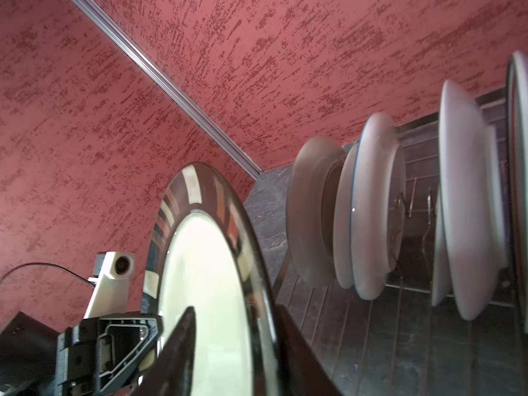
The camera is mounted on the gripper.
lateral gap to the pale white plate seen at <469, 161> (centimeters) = right: 16
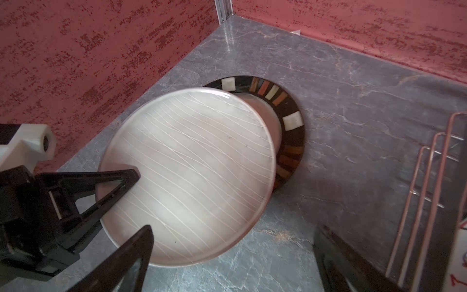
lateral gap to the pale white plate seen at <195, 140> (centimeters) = left: 4
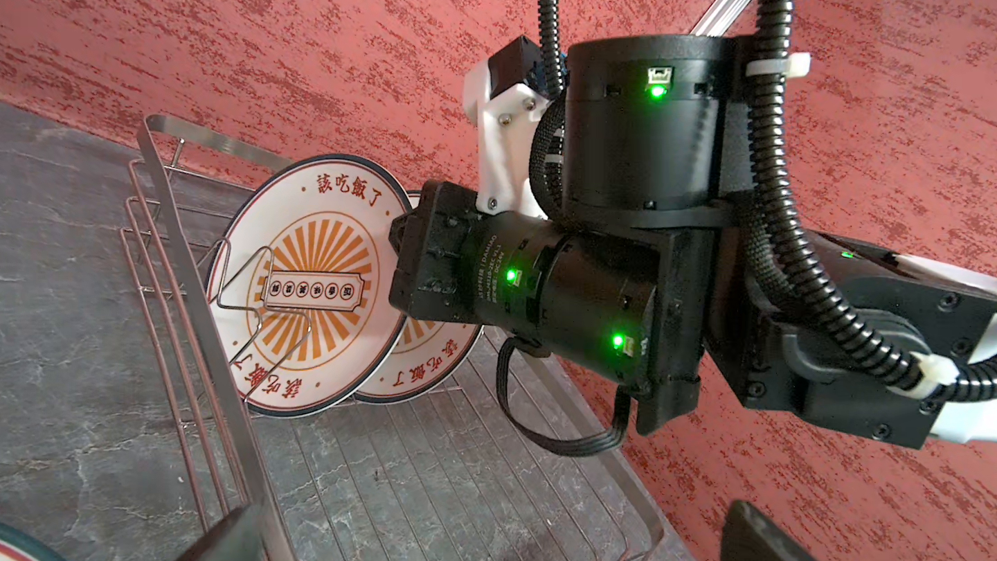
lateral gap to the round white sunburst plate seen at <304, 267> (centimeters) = left: 14
